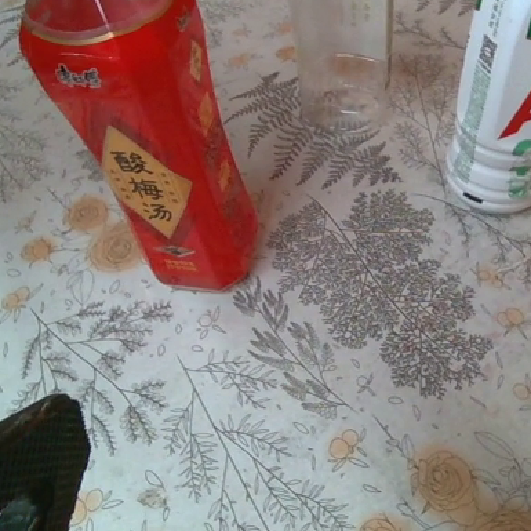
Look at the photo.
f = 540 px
How far should the end effector advance along its axis to be level with the red bottle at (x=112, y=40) (cm)? 12.5 centimetres
sideways move needed to align with the red bottle (cm)? 7.8 centimetres left
